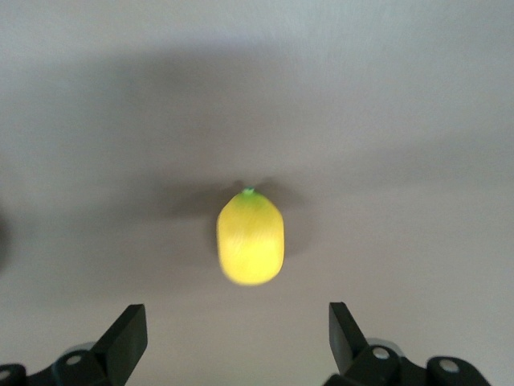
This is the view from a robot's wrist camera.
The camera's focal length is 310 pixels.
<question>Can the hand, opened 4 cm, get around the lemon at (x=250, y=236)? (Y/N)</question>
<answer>N</answer>
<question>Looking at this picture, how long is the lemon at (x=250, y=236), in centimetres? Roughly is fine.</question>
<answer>approx. 9 cm</answer>
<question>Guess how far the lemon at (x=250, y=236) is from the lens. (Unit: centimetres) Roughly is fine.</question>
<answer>approx. 26 cm</answer>
